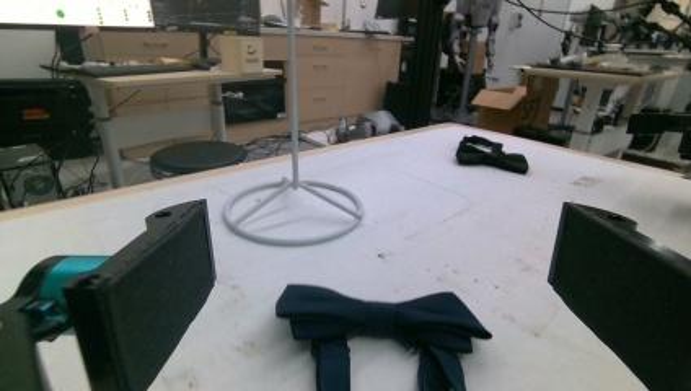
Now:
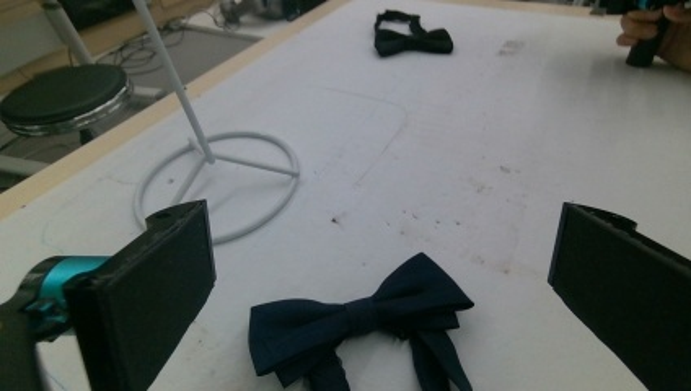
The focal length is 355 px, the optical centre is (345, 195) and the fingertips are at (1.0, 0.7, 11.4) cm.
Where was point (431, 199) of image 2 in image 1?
[474, 263]
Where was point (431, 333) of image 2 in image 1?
[442, 350]
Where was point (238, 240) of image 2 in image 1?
[293, 247]
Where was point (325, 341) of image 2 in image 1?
[341, 315]
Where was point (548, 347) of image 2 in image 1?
out of view
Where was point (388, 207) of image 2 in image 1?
[432, 259]
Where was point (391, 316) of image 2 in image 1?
[408, 322]
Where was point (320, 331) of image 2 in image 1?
[340, 308]
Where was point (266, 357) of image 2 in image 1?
[288, 308]
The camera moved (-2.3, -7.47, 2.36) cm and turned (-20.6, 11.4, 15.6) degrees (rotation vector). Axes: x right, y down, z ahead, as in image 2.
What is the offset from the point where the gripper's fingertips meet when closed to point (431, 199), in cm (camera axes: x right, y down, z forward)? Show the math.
Match in image 1: (474, 263)
Lens distortion: small
With the camera's turn undone = (474, 263) rotated by (20.6, -11.4, -15.6) degrees = (395, 108)
Disparity in y = 108 - 199 = -91 px
Pixels from centre = 108 - 195 = -87 px
Depth = (focal length * move down - pixels from centre * move ahead) / disparity = (355 * (-7.47) - (-87) * 2.36) / (-91) = (-2651.85 - (-205.32)) / (-91) = -2446.53 / (-91) = 26.9 cm
Right of the camera = (x - centre x) * depth / focal length = (431 - 345) * 26.9 / 355 = 6.5 cm
Down from the camera = (y - centre y) * depth / focal length = (199 - 195) * 26.9 / 355 = 0.3 cm
From the fingertips = (right, down, depth) - fingertips = (6.5, 0.3, 26.9) - (1.0, 0.7, 11.4) = (5.5, -0.4, 15.5) cm
Would the fingertips close on that exact spot? no
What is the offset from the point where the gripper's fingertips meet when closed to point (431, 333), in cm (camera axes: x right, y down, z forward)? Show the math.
Match in image 1: (442, 350)
Lens distortion: small
With the camera's turn undone = (442, 350) rotated by (20.6, -11.4, -15.6) degrees = (382, 193)
Disparity in y = 193 - 333 = -140 px
Pixels from centre = 193 - 195 = -2 px
Depth = (focal length * move down - pixels from centre * move ahead) / disparity = (355 * (-7.47) - (-2) * 2.36) / (-140) = (-2651.85 - (-4.72)) / (-140) = -2647.13 / (-140) = 18.9 cm
Right of the camera = (x - centre x) * depth / focal length = (431 - 345) * 18.9 / 355 = 4.6 cm
Down from the camera = (y - centre y) * depth / focal length = (333 - 195) * 18.9 / 355 = 7.3 cm
From the fingertips = (right, down, depth) - fingertips = (4.6, 7.3, 18.9) - (1.0, 0.7, 11.4) = (3.6, 6.6, 7.5) cm
Would the fingertips close on that exact spot? no
